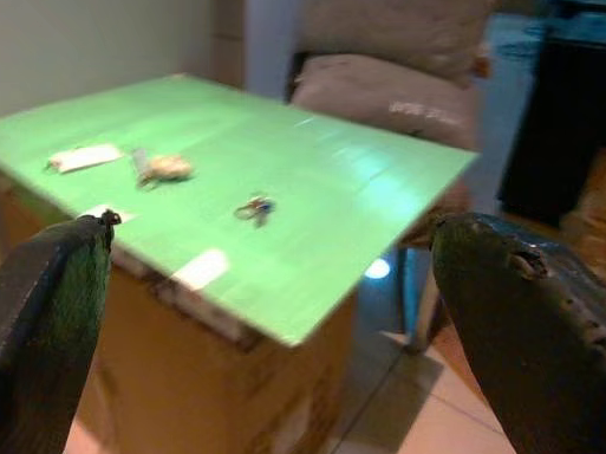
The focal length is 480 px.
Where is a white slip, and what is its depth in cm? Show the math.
Pixel: (85, 159)
Endpoints: (49, 166), (118, 148)
Span in pixels = sqrt((118 - 49)^2 + (166 - 148)^2) = 71 px
Real span ≈ 9.5 cm
Distance from the camera = focal length * real span / span in pixels = 480 * 9.5 / 71 = 64.2 cm
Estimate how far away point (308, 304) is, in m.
0.411
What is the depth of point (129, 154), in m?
0.659
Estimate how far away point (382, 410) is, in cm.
91.7
